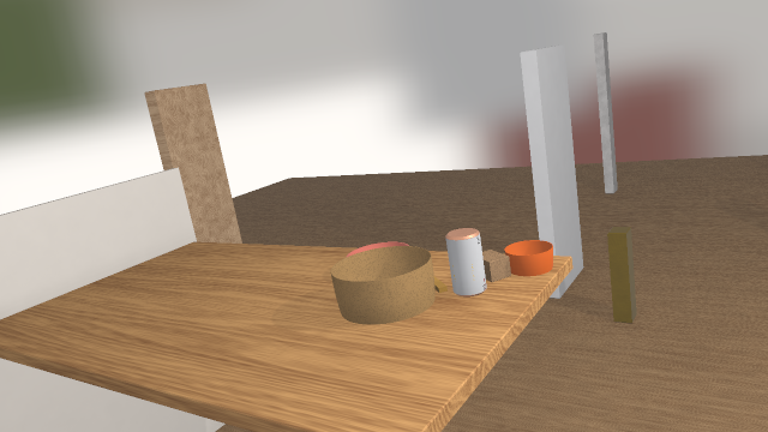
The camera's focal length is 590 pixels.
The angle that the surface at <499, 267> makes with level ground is 89°.
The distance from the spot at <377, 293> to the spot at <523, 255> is 38.3 centimeters.
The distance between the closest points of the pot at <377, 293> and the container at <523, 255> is 16.5 centimeters.
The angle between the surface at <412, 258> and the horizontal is 89°.
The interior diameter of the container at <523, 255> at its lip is 9.6 centimeters.
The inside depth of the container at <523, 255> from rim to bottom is 4.4 centimeters.
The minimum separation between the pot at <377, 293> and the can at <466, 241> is 3.3 centimeters.
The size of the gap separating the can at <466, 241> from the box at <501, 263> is 2.2 centimeters.
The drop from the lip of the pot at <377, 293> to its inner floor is 8.0 centimeters.
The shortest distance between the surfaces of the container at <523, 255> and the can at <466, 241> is 7.4 centimeters.
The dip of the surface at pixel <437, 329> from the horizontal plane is 0°.
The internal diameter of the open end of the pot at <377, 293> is 19.7 centimeters.
